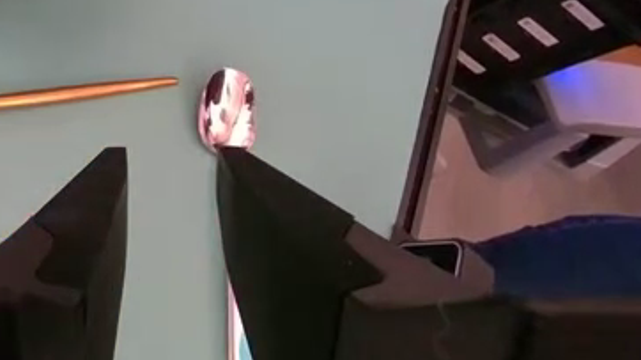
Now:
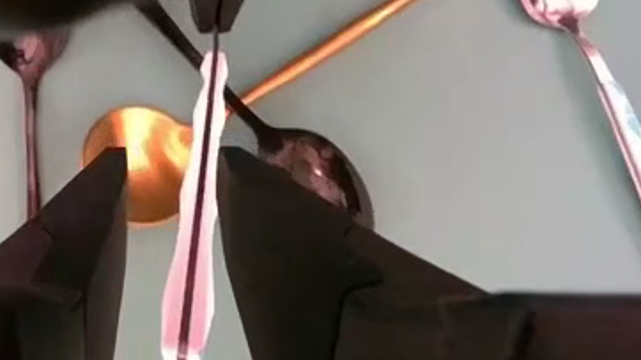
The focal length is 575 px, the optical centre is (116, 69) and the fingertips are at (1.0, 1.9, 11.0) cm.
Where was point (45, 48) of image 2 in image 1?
out of view
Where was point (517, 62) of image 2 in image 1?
[176, 175]
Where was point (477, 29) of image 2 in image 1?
[157, 133]
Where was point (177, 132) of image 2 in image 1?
out of view
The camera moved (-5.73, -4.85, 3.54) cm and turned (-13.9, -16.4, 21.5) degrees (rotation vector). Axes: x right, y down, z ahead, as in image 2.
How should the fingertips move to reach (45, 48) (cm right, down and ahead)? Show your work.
Same point in image 1: out of view, so can't triangulate
Depth by eye ≈ 25.1 cm
Right of the camera = (x - centre x) * depth / focal length = (45 - 116) * 25.1 / 575 = -3.1 cm
Down from the camera = (y - centre y) * depth / focal length = (48 - 69) * 25.1 / 575 = -0.9 cm
Offset = (right, down, depth) - fingertips = (-3.1, -0.9, 25.1) - (1.0, 1.9, 11.0) = (-4.1, -2.8, 14.1) cm
If I closed now, would that point be between the fingertips? no
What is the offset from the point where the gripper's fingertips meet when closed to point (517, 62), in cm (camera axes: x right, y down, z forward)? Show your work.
Same point in image 1: (176, 175)
Lens distortion: small
Corrected for the turn = (176, 175) rotated by (13.9, 16.4, -21.5) degrees = (359, -24)
Shift in x = 359 - 517 = -158 px
Pixels from centre = 359 - 116 = 243 px
Depth = (focal length * move right - pixels from centre * move ahead) / shift = (575 * (-5.73) - 243 * 3.54) / (-158) = (-3294.75 - 860.22) / (-158) = -4154.97 / (-158) = 26.3 cm
Right of the camera ≈ 18.6 cm
Down from the camera ≈ -0.3 cm
Offset = (right, down, depth) - fingertips = (18.6, -0.3, 26.3) - (1.0, 1.9, 11.0) = (17.6, -2.2, 15.3) cm
If I closed now, would that point be between the fingertips? no
